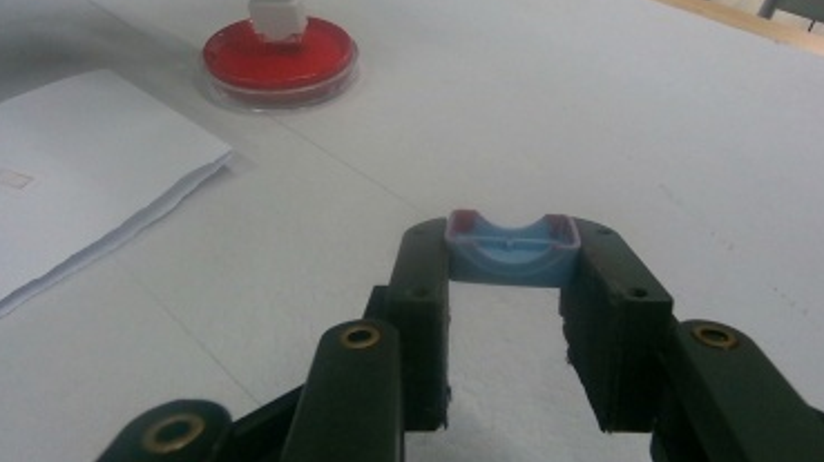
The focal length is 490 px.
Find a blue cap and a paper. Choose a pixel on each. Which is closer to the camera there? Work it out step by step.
Blue cap: pixel (510, 246), depth ≈ 8.4 cm
Paper: pixel (90, 166), depth ≈ 19.3 cm
Compare the depths: 8.4 < 19.3
Closer to the camera: blue cap
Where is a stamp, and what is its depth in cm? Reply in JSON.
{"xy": [273, 10], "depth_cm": 23.4}
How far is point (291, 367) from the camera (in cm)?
15.0
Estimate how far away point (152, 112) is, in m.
0.217
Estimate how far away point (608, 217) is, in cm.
20.7
